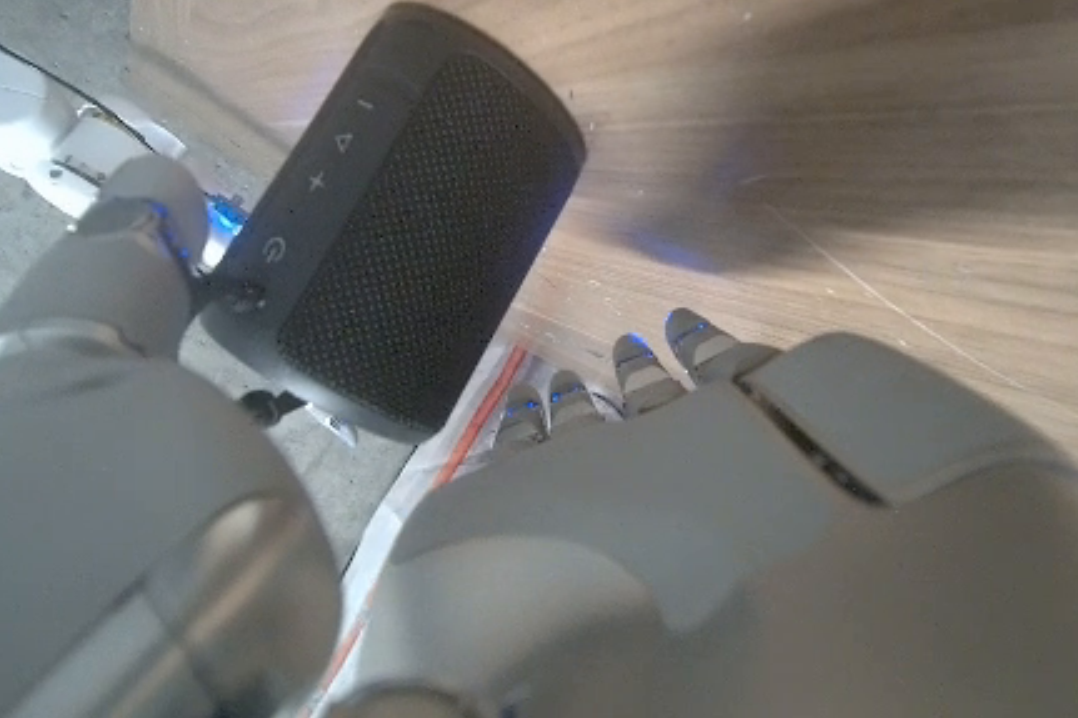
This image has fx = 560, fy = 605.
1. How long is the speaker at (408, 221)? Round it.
10 cm
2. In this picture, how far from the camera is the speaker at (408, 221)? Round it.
15 cm
